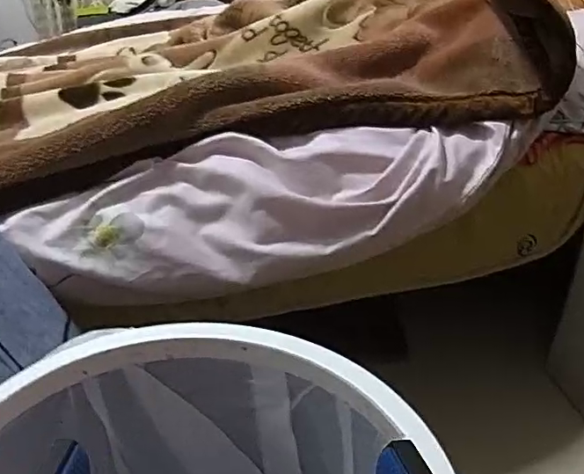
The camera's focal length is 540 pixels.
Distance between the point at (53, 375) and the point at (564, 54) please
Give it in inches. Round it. My estimate is 27 in.
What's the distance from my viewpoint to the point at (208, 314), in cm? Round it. It's about 61 cm away.
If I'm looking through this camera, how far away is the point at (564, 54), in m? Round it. Depth: 0.62 m.
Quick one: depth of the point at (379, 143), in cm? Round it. Roughly 63 cm from the viewpoint.
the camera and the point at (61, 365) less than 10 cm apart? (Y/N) N
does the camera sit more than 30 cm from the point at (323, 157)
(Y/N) Y
